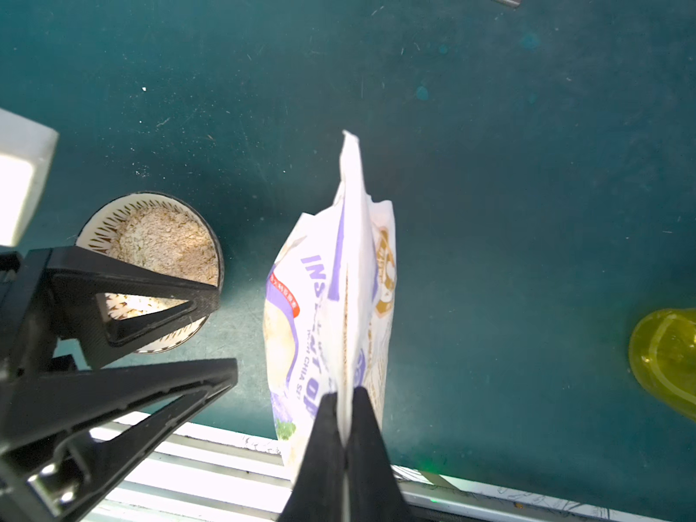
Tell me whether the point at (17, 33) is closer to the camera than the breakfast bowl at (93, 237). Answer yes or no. No.
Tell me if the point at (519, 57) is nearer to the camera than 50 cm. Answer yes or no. Yes.
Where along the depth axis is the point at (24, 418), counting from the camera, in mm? The distance between the lens and the point at (24, 418) is 95 mm.
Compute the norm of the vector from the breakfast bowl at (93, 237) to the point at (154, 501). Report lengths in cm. Taking depth into account, the breakfast bowl at (93, 237) and the point at (154, 501) are 23.0 cm apart.
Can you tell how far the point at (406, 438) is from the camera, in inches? The point at (406, 438) has a depth from the camera of 11.3 in.
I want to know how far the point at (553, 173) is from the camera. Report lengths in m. The camera sees the point at (553, 173) at a depth of 0.298 m.
